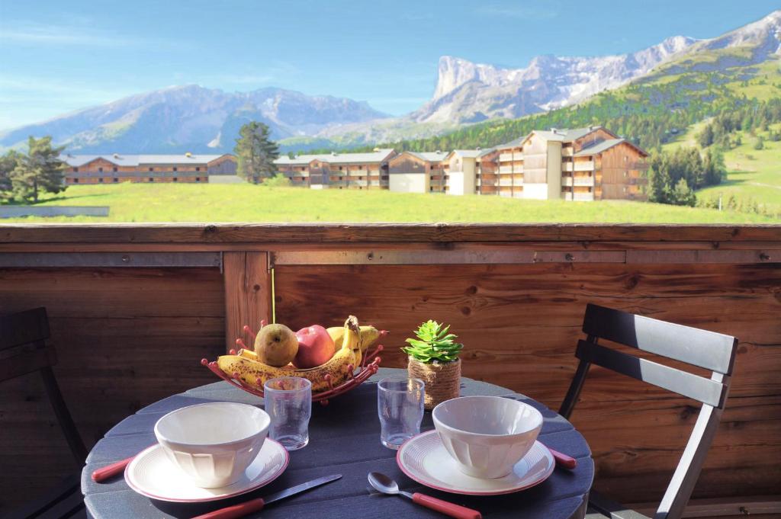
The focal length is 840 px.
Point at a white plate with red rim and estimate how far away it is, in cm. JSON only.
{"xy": [181, 486], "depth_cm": 99.7}
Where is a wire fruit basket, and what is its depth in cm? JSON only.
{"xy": [319, 395], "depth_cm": 127.1}
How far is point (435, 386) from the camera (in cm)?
125.7
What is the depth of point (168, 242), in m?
1.785
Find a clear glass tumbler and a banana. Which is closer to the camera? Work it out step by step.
Clear glass tumbler: pixel (289, 411), depth ≈ 114.2 cm
Banana: pixel (313, 375), depth ≈ 127.5 cm
Comparison: 114.2 < 127.5
Closer: clear glass tumbler
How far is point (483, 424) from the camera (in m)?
1.081
